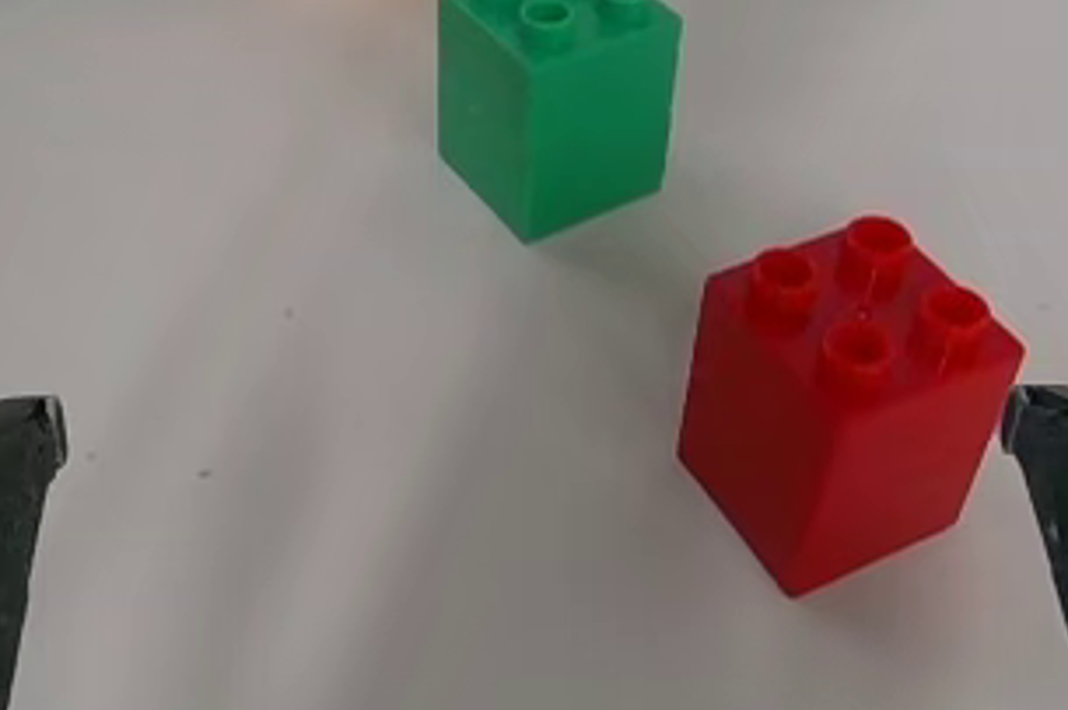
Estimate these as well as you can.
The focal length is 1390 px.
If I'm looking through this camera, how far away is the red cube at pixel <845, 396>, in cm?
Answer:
Roughly 17.1 cm
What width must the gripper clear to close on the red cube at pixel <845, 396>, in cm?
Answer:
Roughly 4.8 cm
